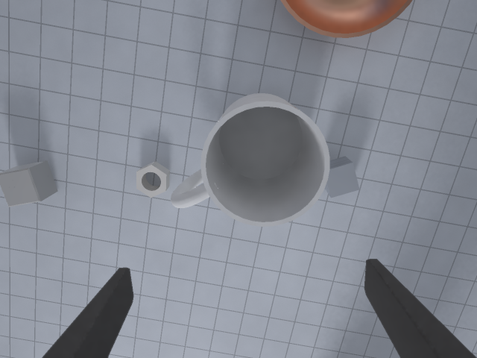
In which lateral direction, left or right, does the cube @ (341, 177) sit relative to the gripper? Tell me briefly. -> With the gripper as reference, the cube @ (341, 177) sits to the right.
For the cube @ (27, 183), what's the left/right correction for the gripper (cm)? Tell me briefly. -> The lateral offset of the cube @ (27, 183) from the gripper fingertips is 18cm left.
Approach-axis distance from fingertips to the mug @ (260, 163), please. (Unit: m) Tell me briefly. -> Only counting the approach direction, the mug @ (260, 163) is forward of the fingertip plane by 0.19m.
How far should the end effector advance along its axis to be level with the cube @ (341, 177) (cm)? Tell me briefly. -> The along-axis distance from the fingertips to the cube @ (341, 177) works out to 17cm.
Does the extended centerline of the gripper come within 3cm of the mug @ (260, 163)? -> yes
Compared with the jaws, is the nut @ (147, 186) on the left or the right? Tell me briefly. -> In this image, the nut @ (147, 186) sits on the gripper's left.
